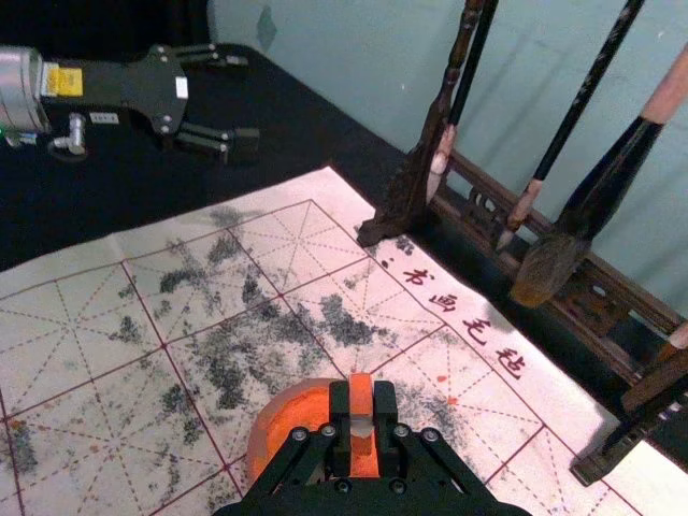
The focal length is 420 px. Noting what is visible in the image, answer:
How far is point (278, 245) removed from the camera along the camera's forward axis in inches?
15.56

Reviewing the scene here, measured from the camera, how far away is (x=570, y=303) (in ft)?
0.967

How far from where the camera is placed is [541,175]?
0.272 m

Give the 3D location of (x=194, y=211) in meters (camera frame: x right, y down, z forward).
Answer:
(-0.144, -0.046, 0.414)

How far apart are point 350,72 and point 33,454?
0.529m

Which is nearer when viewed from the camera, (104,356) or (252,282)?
(104,356)

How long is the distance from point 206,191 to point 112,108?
149 mm

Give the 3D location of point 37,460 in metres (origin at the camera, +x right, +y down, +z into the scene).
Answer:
(-0.176, 0.117, 0.243)

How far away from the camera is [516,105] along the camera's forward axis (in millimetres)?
409

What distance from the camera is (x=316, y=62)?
2.049ft

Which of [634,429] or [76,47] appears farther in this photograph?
[76,47]

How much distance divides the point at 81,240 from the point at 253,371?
20.2cm

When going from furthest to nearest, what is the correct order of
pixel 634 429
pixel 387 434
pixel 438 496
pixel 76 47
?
pixel 76 47 → pixel 634 429 → pixel 387 434 → pixel 438 496

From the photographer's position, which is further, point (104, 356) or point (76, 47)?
point (76, 47)

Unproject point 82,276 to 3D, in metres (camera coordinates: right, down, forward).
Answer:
(-0.209, 0.015, 0.338)

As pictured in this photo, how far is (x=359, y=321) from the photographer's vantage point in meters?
0.343

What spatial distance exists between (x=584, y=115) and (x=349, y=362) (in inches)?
11.39

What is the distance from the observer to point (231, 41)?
2.574 ft

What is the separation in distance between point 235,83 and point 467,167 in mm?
439

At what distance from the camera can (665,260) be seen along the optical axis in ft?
1.154

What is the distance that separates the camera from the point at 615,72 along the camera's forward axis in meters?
0.334

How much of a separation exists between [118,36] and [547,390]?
0.862 m

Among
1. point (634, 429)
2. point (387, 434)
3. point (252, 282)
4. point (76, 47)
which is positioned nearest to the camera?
point (387, 434)
